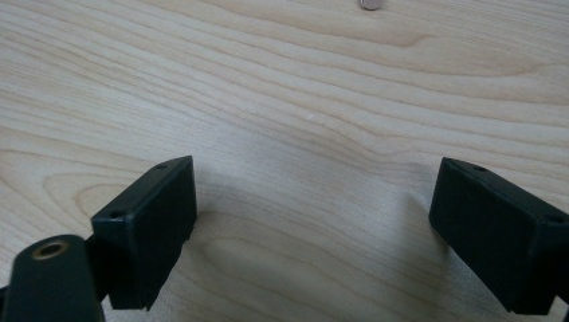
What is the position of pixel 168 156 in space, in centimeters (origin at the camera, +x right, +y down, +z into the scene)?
(-4.6, -0.2, 11.5)

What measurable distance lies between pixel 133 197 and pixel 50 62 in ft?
0.388

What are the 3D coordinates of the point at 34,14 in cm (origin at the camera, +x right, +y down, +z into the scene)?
(-13.1, -7.7, 15.3)

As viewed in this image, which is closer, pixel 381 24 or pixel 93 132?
pixel 93 132

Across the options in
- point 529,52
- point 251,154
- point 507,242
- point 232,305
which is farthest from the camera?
point 529,52

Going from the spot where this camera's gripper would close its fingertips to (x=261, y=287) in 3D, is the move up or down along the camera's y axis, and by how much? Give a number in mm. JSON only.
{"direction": "down", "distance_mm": 36}

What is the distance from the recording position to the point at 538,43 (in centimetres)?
14.1

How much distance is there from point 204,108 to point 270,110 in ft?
0.092

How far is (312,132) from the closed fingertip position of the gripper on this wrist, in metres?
0.019

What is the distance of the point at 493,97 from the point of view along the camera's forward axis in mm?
126

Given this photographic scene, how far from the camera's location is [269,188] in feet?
0.359

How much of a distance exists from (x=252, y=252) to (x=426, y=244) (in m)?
0.060

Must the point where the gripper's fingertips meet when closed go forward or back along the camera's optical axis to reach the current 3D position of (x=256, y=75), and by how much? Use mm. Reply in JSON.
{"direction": "forward", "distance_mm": 19}

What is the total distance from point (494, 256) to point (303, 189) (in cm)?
6.0

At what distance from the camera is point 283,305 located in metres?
0.095

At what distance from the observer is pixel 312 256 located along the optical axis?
100mm

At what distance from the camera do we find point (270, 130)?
0.391 ft

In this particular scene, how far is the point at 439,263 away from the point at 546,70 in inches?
4.23

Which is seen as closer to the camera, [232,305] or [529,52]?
[232,305]

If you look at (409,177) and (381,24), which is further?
(381,24)

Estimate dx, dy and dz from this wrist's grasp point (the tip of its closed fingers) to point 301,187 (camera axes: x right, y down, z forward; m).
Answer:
(-0.002, 0.003, -0.003)

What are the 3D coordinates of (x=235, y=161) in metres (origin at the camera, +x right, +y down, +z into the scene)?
(-0.019, 0.000, 0.114)

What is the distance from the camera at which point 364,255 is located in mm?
100

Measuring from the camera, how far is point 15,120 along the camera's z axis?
12.2 centimetres

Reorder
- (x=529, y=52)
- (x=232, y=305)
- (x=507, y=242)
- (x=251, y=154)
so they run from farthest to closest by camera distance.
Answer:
(x=529, y=52) > (x=251, y=154) > (x=232, y=305) > (x=507, y=242)

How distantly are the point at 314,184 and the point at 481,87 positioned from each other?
0.289 feet

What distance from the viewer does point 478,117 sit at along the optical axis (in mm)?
122
